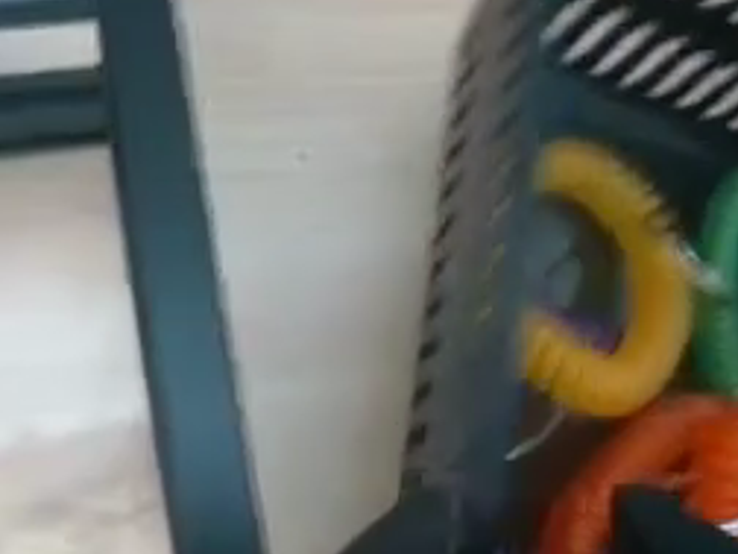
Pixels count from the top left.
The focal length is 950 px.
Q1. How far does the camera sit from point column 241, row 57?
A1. About 0.195m

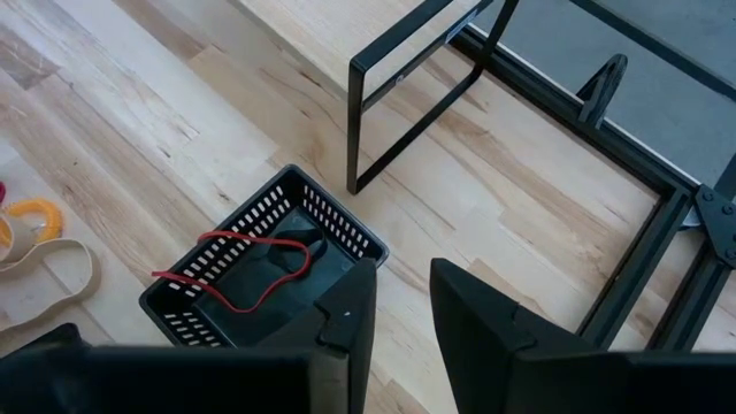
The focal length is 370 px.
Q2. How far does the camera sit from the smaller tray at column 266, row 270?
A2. About 0.330m

